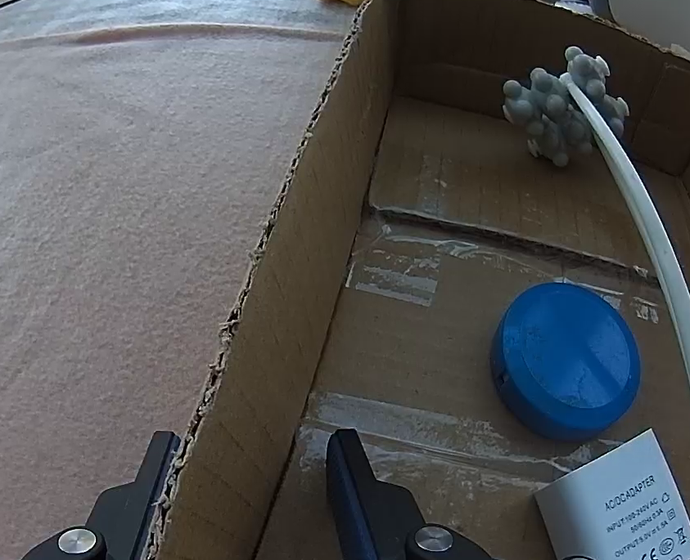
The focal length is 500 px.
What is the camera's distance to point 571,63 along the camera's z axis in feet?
0.533

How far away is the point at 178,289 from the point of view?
165 millimetres

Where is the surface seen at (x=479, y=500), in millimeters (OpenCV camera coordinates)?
(39, 59, 127)

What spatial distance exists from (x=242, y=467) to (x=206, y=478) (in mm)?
18

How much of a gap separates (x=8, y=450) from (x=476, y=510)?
14.2 centimetres

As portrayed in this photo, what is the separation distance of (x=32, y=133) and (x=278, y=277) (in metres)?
0.195

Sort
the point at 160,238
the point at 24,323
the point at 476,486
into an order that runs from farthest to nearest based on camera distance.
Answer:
the point at 160,238, the point at 24,323, the point at 476,486

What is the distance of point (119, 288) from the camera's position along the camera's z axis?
0.537ft

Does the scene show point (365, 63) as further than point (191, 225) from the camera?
No

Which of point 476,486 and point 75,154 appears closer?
point 476,486

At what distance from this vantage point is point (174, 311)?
15.9cm

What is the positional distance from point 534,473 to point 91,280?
16.0cm

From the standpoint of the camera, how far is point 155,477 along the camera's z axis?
0.088 metres

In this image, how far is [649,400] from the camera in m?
0.148

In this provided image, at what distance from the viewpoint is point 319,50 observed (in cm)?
26.0

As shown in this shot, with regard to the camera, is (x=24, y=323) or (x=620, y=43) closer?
(x=24, y=323)

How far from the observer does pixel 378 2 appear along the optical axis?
0.569 ft

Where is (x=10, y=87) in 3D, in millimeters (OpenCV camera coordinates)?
(-196, -123, 242)

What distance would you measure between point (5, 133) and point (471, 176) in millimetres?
230

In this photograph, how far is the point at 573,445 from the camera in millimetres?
137

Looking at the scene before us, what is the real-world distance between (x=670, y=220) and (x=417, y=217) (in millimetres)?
127

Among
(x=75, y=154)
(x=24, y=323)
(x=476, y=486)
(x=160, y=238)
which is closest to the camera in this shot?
(x=476, y=486)

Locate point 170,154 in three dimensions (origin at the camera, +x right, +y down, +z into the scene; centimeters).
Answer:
(-7.3, -5.5, 20.5)
